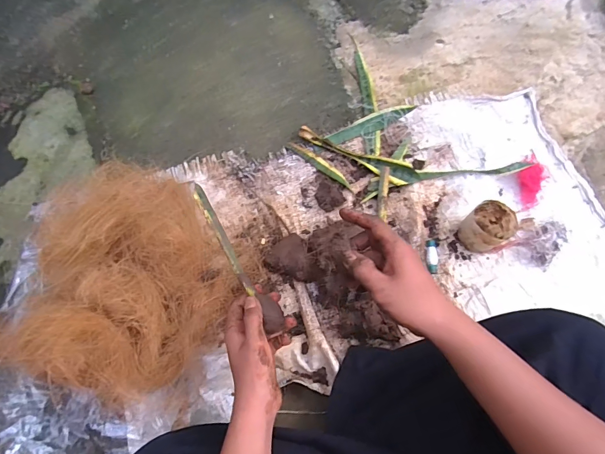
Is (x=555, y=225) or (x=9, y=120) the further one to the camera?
(x=9, y=120)

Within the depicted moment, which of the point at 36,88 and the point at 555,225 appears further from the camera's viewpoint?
the point at 36,88

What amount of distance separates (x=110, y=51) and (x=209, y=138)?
342 millimetres

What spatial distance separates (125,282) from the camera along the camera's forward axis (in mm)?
519

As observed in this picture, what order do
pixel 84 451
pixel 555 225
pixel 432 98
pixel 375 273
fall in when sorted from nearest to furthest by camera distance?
pixel 375 273 < pixel 84 451 < pixel 555 225 < pixel 432 98

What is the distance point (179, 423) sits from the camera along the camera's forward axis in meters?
0.53

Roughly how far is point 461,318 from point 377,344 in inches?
10.94

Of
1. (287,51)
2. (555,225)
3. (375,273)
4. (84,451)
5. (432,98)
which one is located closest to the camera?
(375,273)

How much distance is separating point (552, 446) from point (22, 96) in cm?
106.6

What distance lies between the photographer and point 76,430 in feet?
1.90

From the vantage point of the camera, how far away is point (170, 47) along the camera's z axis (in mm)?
833

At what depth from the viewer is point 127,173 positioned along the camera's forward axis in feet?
2.05

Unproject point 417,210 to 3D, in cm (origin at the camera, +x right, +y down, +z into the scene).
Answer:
(21.1, -3.1, 66.9)

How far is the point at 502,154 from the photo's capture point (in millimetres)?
684

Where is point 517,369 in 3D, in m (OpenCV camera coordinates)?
(0.192, 0.127, 0.323)

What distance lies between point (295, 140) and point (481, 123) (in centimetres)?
36.4

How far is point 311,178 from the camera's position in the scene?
707mm

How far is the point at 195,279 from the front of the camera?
1.919 feet

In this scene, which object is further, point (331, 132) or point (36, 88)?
point (36, 88)

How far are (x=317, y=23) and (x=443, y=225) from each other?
1.748 ft

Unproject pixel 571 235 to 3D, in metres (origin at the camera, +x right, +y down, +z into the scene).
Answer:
(0.478, 0.014, 0.639)

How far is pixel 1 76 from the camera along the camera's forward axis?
2.737ft

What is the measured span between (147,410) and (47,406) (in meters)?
0.14
